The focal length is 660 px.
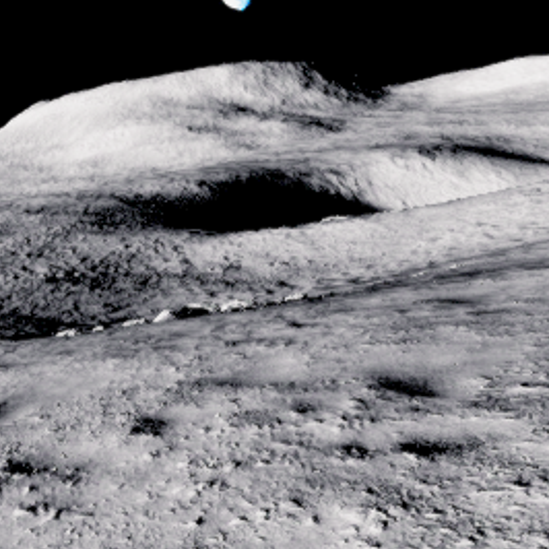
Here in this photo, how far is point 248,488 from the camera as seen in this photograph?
12.2 ft

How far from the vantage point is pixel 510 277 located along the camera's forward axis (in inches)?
413

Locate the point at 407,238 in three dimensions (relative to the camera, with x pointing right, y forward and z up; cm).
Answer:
(877, 4828, 243)

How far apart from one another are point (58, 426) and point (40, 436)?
26 cm

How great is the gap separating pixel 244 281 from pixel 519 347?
39237mm

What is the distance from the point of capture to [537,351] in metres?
5.44

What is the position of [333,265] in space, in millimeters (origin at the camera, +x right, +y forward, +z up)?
(3513, 45119, 544)

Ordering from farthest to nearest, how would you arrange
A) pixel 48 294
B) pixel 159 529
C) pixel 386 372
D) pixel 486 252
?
1. pixel 48 294
2. pixel 486 252
3. pixel 386 372
4. pixel 159 529

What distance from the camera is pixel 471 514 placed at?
117 inches

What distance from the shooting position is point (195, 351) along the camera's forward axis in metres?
8.13

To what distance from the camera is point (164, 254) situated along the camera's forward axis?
190 feet

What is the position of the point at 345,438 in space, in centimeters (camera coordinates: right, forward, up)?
(41, 423, -102)

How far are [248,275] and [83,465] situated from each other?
42.2 m

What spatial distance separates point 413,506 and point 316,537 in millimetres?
474

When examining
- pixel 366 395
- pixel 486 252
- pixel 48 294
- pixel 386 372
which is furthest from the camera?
pixel 48 294

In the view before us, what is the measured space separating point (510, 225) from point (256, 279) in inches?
608

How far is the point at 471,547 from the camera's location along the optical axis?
2.72 meters

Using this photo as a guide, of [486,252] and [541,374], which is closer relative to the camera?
[541,374]

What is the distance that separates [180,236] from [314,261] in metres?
23.9

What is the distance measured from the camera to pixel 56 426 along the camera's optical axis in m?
5.67

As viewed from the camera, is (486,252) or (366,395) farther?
(486,252)

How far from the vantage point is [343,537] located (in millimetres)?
2964

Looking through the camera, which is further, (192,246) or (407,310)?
(192,246)
